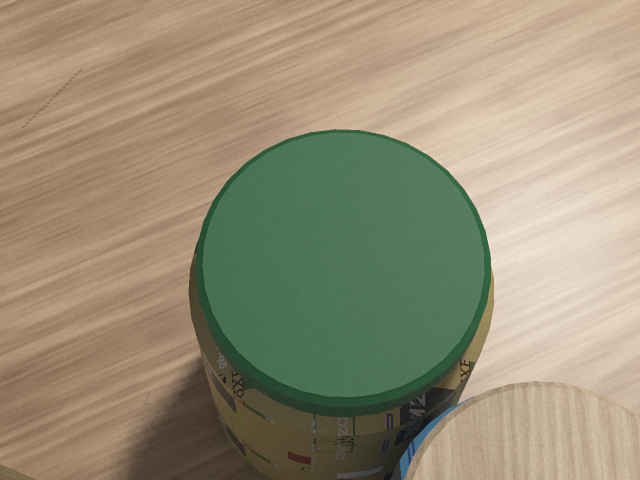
what is distance of the jar located at x=338, y=303 to the camera
Answer in inches. Digits only.
13
Pick the farther one: point x=261, y=369 or point x=167, y=90.
point x=167, y=90
Tell me the distance between the camera and point x=572, y=409. Answer in inches. Digits only.
13
